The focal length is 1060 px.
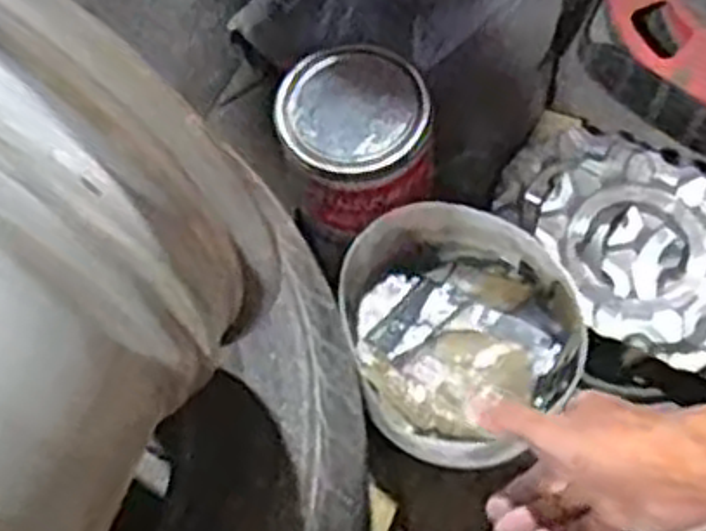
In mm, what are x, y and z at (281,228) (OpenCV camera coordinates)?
(-43, -23, 640)

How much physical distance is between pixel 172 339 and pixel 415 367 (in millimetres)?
326

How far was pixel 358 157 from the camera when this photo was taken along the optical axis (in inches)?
26.81

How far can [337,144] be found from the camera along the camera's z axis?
0.69m

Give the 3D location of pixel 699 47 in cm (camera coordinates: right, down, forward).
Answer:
(24.8, -15.6, 75.9)

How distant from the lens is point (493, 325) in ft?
2.37

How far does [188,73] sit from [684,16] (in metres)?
0.39

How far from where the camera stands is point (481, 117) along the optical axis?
2.655 feet

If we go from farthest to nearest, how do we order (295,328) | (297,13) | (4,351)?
(297,13)
(295,328)
(4,351)

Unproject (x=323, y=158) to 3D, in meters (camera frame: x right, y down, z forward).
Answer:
(-0.019, -0.070, 0.688)

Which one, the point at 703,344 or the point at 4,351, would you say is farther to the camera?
the point at 703,344

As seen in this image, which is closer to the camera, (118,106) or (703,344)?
(118,106)

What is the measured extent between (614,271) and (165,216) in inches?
17.33

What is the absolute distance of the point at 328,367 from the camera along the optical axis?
60.6 cm

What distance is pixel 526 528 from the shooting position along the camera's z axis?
0.63m

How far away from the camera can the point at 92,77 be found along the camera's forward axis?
0.34 m

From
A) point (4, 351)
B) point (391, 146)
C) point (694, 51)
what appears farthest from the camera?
point (694, 51)

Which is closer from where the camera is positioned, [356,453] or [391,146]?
[356,453]

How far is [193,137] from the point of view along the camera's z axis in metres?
0.37

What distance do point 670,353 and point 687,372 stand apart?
20mm

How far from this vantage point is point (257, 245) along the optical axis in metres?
0.44

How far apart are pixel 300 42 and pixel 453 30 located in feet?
0.41
